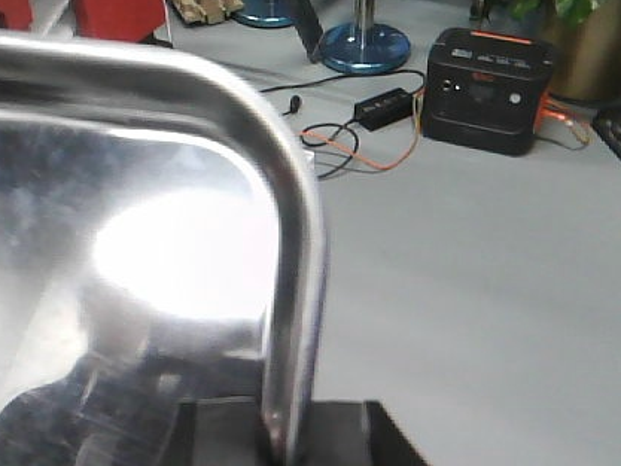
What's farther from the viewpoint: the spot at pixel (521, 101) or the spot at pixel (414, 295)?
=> spot at pixel (521, 101)
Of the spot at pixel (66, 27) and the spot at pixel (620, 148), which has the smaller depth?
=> spot at pixel (66, 27)
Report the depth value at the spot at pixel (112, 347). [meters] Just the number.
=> 0.20
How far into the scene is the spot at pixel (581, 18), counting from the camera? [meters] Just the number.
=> 1.81
